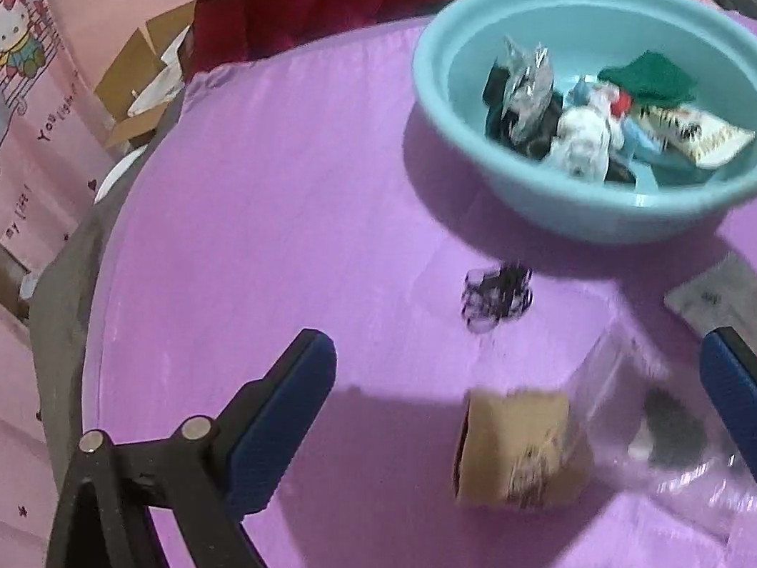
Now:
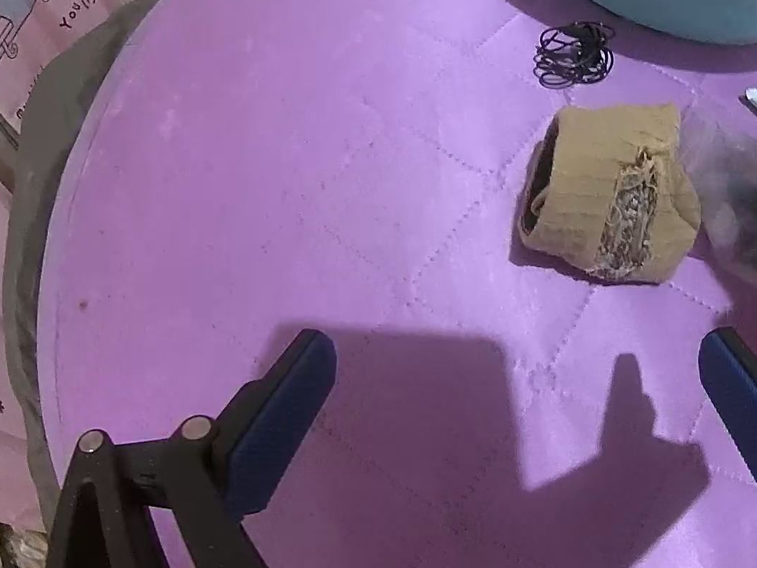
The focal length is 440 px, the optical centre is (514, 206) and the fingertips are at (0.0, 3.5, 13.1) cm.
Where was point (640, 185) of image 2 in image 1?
[532, 468]
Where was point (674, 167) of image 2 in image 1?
[560, 450]
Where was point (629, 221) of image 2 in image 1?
[528, 485]
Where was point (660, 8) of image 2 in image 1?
[578, 227]
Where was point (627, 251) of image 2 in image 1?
[529, 501]
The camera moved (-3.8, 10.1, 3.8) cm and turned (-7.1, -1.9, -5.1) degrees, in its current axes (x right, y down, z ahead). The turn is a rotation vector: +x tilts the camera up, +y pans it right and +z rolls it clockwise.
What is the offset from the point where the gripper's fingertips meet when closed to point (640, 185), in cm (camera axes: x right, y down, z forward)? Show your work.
In image 1: (532, 468)
Lens distortion: too large to triangulate
Depth by eye ≈ 14.3 cm
Right of the camera = (x - centre x) · depth / focal length = (640 - 514) · 14.3 / 440 = 4.1 cm
Down from the camera = (y - centre y) · depth / focal length = (185 - 206) · 14.3 / 440 = -0.7 cm
Offset = (right, down, depth) - fingertips = (4.1, -0.7, 14.3) - (0.0, 3.5, 13.1) = (4.1, -4.2, 1.2) cm
Would the fingertips close on that exact spot? no
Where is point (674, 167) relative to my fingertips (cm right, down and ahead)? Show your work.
In image 1: (560, 450)
Lens distortion: too large to triangulate
Depth by eye ≈ 14.6 cm
Right of the camera ≈ 5.6 cm
Down from the camera ≈ -1.3 cm
Offset = (right, down, depth) - fingertips = (5.6, -1.3, 14.6) - (0.0, 3.5, 13.1) = (5.6, -4.8, 1.5) cm
Would the fingertips close on that exact spot? no
